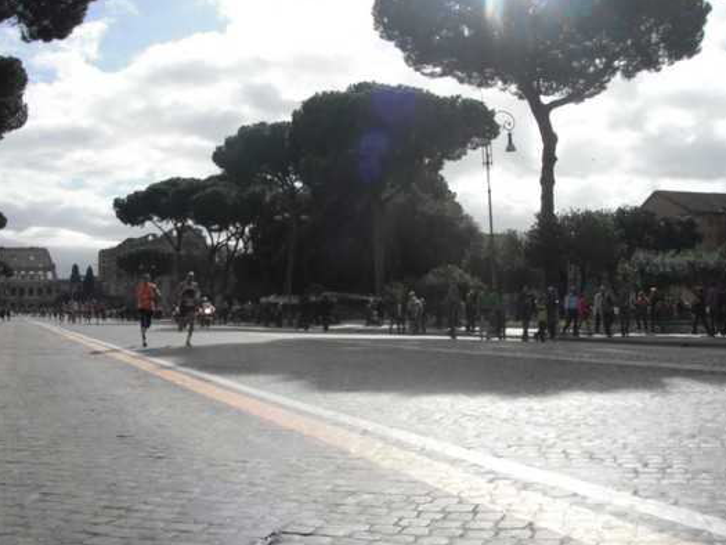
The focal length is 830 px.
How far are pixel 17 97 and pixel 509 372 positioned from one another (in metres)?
26.8

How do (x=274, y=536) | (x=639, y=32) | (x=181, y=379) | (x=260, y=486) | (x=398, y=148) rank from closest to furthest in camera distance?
(x=274, y=536)
(x=260, y=486)
(x=181, y=379)
(x=639, y=32)
(x=398, y=148)

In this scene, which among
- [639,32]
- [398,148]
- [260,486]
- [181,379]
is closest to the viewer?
[260,486]

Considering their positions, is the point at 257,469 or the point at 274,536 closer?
the point at 274,536

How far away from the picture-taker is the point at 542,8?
29.7 meters

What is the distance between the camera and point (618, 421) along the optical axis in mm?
6492

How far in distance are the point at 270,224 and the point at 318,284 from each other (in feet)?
32.5

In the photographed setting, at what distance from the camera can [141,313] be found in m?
17.6

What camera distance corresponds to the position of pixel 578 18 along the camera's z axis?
94.3 ft

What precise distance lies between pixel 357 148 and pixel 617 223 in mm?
35458

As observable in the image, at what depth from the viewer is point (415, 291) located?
39469 mm

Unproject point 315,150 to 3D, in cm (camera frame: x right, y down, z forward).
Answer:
(-257, -669, 4558)

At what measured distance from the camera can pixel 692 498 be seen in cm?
397

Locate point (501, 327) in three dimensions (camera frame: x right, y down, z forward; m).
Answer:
(4.18, 1.65, 25.29)

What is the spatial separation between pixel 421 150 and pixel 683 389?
117ft

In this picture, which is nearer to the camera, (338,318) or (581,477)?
(581,477)

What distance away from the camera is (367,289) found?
53949 mm

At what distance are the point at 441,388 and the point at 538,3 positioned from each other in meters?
23.8

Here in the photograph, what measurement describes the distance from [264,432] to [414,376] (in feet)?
14.4

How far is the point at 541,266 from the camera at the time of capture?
3039 centimetres

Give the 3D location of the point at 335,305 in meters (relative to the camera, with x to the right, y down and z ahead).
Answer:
(-1.65, 1.94, 49.52)

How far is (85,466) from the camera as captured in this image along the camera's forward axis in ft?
16.3

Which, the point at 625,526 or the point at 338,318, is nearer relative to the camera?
the point at 625,526
